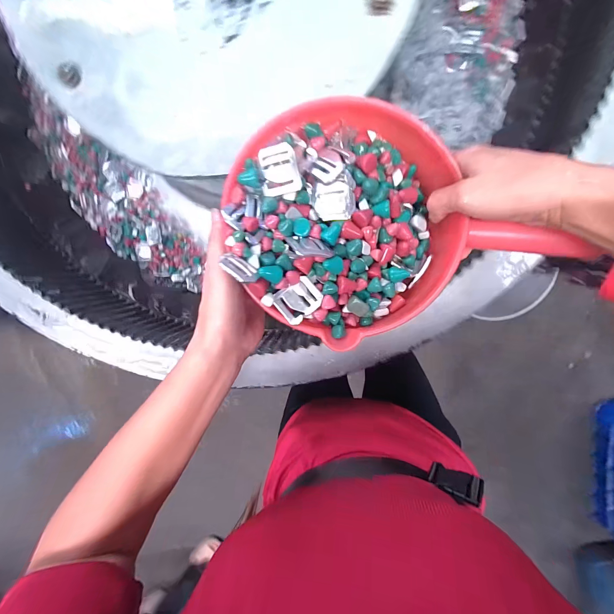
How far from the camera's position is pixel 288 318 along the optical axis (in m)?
0.221

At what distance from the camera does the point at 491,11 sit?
0.462 m

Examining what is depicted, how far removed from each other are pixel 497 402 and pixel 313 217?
1.535m

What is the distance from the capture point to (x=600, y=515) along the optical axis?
4.211 feet

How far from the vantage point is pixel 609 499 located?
123.6cm

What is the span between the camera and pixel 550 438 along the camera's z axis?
134.8 cm

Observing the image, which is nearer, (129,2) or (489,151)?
(489,151)

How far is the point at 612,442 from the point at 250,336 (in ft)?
5.586

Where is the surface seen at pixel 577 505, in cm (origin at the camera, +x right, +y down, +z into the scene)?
(125.5, 91.9, 131.4)

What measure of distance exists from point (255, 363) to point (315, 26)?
14.79 inches

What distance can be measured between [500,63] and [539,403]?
1.428 meters

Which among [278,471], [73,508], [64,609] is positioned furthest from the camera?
[278,471]

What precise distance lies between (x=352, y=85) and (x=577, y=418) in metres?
1.713

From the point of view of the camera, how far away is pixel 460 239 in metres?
0.228

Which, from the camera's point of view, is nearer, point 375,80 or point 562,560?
point 375,80

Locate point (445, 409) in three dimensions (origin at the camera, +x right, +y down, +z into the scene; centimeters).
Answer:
(60.7, 44.7, 123.7)

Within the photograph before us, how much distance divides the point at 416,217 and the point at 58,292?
47.3cm

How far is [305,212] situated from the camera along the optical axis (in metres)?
0.227

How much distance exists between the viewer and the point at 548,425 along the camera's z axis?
4.393 feet

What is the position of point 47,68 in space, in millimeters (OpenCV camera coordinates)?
(-289, -265, 315)

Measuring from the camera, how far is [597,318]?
1103 mm

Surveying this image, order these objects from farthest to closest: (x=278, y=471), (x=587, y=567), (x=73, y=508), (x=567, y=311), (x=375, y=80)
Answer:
(x=587, y=567) → (x=567, y=311) → (x=278, y=471) → (x=375, y=80) → (x=73, y=508)

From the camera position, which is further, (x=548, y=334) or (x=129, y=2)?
(x=548, y=334)
